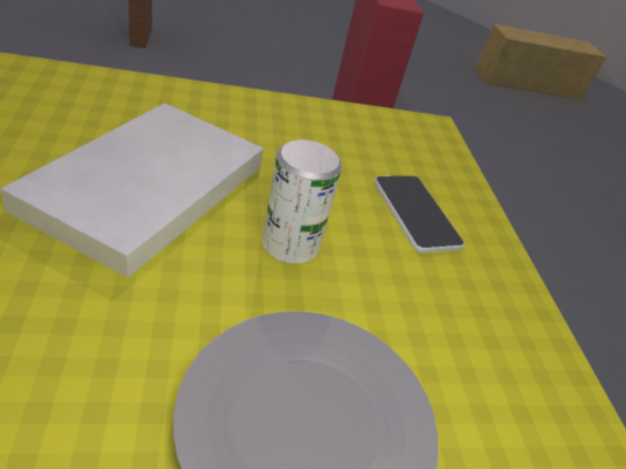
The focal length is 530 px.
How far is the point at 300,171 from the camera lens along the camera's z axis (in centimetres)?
50.5

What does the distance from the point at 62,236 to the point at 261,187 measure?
0.239 metres

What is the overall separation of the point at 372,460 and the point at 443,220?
350 mm

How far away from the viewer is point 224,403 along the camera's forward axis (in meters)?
0.436

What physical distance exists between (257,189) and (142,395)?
310 mm

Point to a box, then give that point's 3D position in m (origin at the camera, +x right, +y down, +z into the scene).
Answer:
(134, 187), at (-0.192, -0.051, 0.582)

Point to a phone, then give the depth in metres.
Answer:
(419, 214), 0.686 metres

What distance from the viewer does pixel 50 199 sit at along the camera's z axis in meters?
0.542

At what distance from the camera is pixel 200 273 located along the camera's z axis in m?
0.548

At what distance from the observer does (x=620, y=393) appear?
1429 millimetres

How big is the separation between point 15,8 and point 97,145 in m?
2.323

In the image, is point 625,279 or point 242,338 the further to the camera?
point 625,279

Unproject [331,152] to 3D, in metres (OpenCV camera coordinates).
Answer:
(0.019, -0.083, 0.540)

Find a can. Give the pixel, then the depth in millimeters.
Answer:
(300, 201), 522 millimeters

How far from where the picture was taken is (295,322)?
50.3cm

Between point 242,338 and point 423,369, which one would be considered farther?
point 423,369

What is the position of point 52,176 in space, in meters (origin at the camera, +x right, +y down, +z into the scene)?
(-0.273, -0.060, 0.569)

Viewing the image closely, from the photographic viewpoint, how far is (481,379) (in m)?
0.513

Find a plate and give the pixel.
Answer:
(304, 423)

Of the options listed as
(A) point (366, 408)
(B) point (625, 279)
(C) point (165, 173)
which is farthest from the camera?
(B) point (625, 279)

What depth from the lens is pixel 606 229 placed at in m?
2.045
